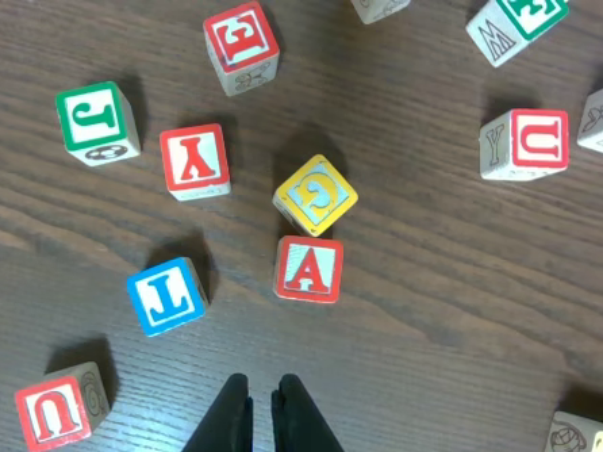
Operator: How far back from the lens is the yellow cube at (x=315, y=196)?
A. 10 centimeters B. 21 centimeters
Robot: B
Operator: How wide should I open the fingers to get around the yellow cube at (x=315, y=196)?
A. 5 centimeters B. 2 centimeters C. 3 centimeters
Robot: C
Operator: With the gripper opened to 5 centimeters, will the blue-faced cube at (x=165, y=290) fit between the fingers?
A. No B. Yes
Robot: B
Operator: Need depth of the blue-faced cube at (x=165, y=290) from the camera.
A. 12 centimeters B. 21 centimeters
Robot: B
